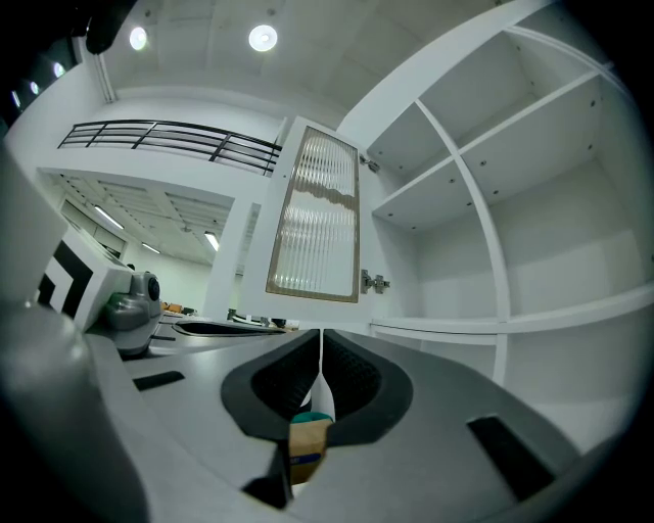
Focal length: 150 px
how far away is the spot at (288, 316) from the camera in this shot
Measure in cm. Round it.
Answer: 29
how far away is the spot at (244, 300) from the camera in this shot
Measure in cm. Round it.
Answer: 26
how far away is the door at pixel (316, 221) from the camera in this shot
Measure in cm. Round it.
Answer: 36
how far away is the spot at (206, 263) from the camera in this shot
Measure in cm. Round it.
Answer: 406
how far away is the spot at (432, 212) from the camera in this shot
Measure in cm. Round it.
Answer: 40
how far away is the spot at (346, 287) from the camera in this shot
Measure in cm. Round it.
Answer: 35
